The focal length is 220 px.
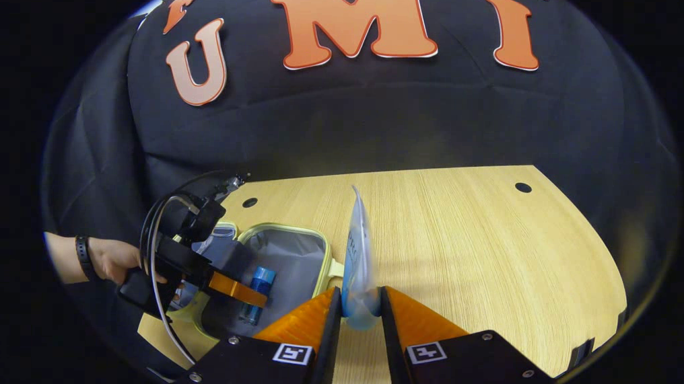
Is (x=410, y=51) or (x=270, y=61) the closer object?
(x=410, y=51)

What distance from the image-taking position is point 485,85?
16.20 inches

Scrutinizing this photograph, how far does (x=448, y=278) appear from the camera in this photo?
335 mm

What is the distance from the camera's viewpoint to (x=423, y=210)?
0.51 meters

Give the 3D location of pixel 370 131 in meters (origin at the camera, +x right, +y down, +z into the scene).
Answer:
(0.077, -0.191, 0.577)

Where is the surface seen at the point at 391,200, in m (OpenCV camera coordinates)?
(0.132, 0.026, 0.570)

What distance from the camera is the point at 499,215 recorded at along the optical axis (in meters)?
0.43

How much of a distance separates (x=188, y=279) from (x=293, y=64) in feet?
1.80

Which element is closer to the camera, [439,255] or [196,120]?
[439,255]

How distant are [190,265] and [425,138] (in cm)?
62.5

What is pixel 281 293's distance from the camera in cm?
34.4

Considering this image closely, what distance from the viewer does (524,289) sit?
252 mm

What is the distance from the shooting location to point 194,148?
0.66 metres

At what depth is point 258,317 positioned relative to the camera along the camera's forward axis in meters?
0.30

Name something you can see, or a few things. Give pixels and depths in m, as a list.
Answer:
- thin sachet [357, 265]: 0.126 m
- blue bottle [264, 276]: 0.351 m
- open suitcase [290, 254]: 0.433 m
- wooden table [495, 251]: 0.353 m

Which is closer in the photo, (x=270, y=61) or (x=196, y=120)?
(x=270, y=61)

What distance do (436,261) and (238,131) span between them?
67.3 cm

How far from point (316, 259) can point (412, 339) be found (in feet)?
1.14
